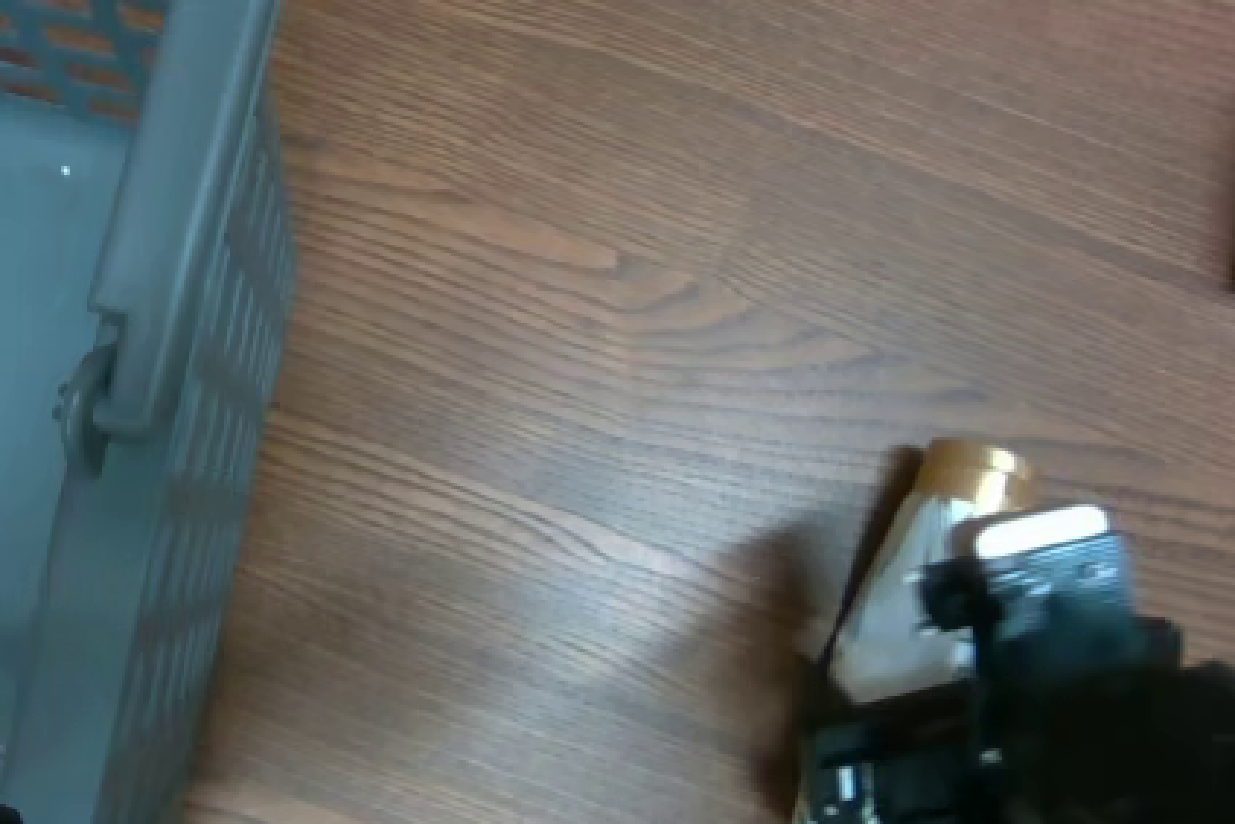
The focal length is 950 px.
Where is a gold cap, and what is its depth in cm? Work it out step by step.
Location: (974, 476)
Opposite edges: (925, 460), (1033, 496)
Apparent size = √((1033 - 925)² + (496 - 460)²) = 114 px
Real size ≈ 4.9 cm
Depth = focal length · real size / apparent size = 950 · 4.9 / 114 = 40.8 cm
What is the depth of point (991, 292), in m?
0.451
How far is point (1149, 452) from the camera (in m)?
0.454
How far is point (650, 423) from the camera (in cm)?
43.8
